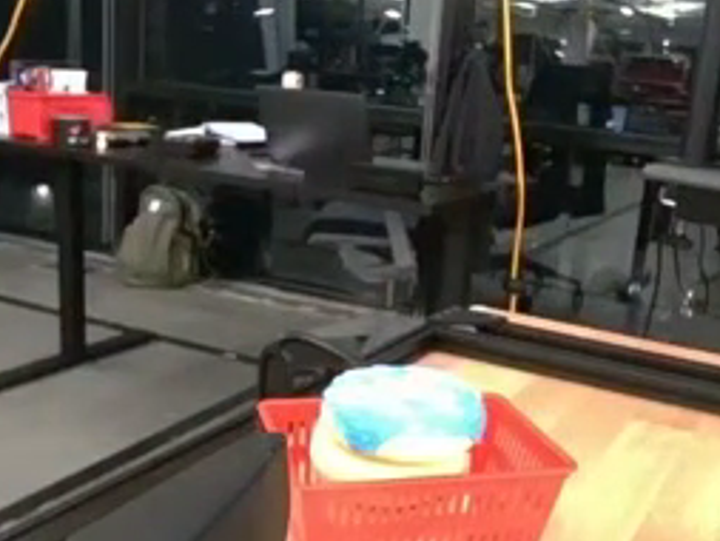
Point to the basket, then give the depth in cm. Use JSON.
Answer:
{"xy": [416, 496], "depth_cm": 45.4}

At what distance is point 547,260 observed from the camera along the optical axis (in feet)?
11.819

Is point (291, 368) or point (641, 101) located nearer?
point (291, 368)

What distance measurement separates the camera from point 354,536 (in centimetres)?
45.5

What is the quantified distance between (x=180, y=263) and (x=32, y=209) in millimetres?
768

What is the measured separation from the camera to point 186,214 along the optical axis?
4.041 m

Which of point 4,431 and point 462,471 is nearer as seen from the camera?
point 462,471

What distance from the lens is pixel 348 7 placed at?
12.396 ft

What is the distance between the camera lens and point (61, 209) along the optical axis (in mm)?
3119

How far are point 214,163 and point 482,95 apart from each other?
79.6cm

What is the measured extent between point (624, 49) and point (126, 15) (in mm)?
2095

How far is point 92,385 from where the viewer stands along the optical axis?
301.6 centimetres

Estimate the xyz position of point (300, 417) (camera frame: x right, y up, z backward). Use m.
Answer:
(-0.032, -0.081, -0.509)

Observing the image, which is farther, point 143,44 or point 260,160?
point 143,44

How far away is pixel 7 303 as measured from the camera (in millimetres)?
3821

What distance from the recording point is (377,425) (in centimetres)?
44.9

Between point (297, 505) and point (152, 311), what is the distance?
3431mm

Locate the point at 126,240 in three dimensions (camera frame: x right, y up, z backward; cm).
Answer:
(-100.7, 12.5, -410.9)
